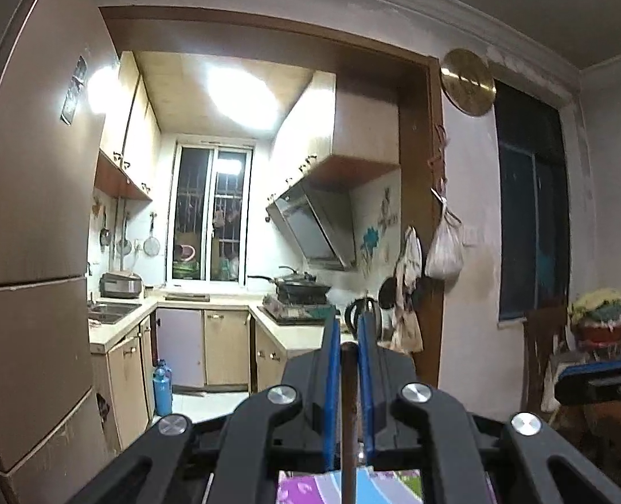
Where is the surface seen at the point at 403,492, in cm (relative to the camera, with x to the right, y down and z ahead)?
(16.8, 47.6, 55.7)

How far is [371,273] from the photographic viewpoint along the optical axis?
1.987m

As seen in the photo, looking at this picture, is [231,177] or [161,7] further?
[231,177]

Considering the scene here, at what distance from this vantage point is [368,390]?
83mm

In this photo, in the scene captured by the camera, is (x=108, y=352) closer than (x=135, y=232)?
Yes

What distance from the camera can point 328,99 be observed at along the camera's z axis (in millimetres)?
1643

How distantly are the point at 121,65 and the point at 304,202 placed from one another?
1415mm

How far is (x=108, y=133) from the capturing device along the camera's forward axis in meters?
1.548

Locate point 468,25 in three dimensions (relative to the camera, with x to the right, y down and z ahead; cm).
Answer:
(80.2, -120.4, 144.1)

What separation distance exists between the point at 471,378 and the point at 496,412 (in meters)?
0.314

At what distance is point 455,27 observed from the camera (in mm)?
1457

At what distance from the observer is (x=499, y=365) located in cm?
146.8

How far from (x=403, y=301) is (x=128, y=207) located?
2669 millimetres

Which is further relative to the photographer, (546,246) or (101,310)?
(101,310)

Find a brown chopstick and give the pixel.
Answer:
(349, 434)

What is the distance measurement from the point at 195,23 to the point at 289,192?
1397 millimetres

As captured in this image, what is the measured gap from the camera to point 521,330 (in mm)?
1525

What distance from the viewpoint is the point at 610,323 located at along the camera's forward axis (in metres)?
1.407
